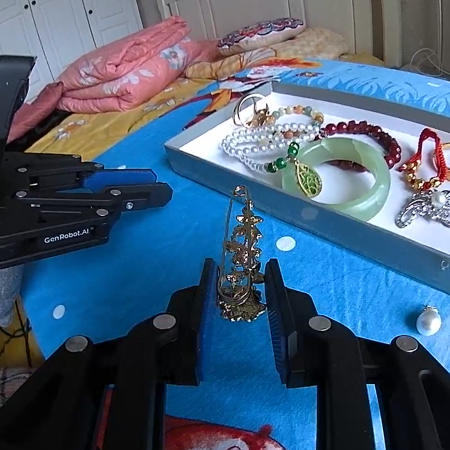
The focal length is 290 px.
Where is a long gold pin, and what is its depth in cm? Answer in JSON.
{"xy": [241, 244], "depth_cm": 13.3}
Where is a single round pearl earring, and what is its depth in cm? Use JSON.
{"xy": [428, 321], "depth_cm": 11.0}
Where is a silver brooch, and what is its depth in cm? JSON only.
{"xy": [431, 209], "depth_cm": 16.2}
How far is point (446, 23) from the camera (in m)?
0.688
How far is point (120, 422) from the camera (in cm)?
4.2
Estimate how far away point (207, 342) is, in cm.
8.1
